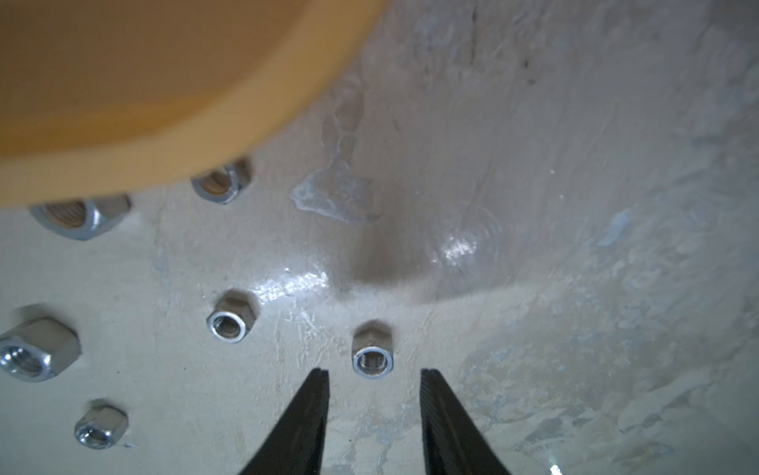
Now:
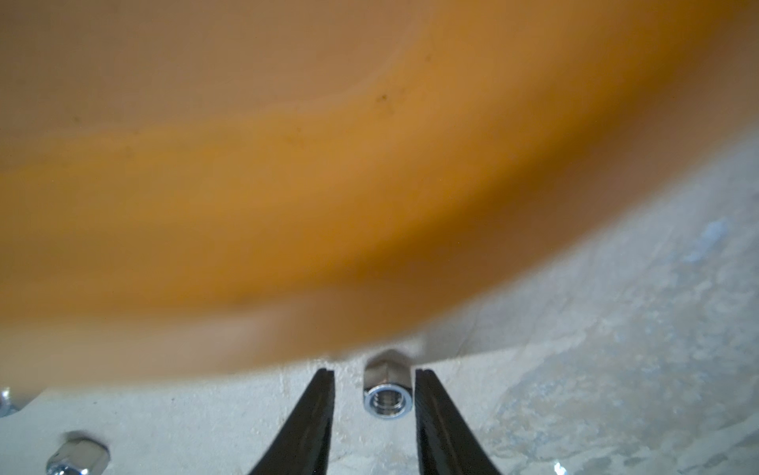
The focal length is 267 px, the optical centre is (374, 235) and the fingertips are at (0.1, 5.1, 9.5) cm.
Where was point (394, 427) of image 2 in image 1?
[374, 392]
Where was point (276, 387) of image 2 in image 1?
[273, 356]
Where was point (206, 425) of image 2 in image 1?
[213, 392]
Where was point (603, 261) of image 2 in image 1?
[536, 245]
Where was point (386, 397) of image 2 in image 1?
[371, 360]
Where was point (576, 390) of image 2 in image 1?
[526, 357]
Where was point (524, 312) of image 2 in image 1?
[476, 288]
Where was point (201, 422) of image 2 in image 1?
[209, 389]
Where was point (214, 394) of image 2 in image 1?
[220, 363]
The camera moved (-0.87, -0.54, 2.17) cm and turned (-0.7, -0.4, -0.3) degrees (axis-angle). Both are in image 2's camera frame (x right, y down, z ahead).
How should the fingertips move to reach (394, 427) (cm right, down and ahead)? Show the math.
Match in image 1: (374, 392)
Lens distortion: small
Corrected for the turn = (374, 392) rotated by (0.7, 0.4, 0.3) degrees = (375, 388)
Parallax in y = 388 − 427 = -39 px
Pixels from centre = 388 − 235 = 153 px
Depth = (focal length × move down − pixels from centre × move ahead) / parallax = (267 × (-0.54) − 153 × 2.17) / (-39) = (-144.18 − 332.01) / (-39) = -476.19 / (-39) = 12.2 cm
Right of the camera ≈ 0.9 cm
Down from the camera ≈ 8.2 cm
From the fingertips = (right, down, depth) − fingertips = (0.9, 8.2, 12.2) − (0.1, 5.1, 9.5) = (0.8, 3.1, 2.7) cm
If I closed now, would that point be between the fingertips? no
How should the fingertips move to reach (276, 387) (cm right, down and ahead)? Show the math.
Match in image 1: (273, 356)
Lens distortion: small
Corrected for the turn = (273, 356) rotated by (0.7, 0.4, 0.3) degrees = (275, 351)
Parallax in y = 351 − 387 = -36 px
Pixels from centre = 351 − 235 = 116 px
Depth = (focal length × move down − pixels from centre × move ahead) / parallax = (267 × (-0.54) − 116 × 2.17) / (-36) = (-144.18 − 251.72) / (-36) = -395.9 / (-36) = 11.0 cm
Right of the camera ≈ -4.0 cm
Down from the camera ≈ 5.9 cm
From the fingertips = (right, down, depth) − fingertips = (-4.0, 5.9, 11.0) − (0.1, 5.1, 9.5) = (-4.1, 0.8, 1.5) cm
If I closed now, would that point be between the fingertips? maybe
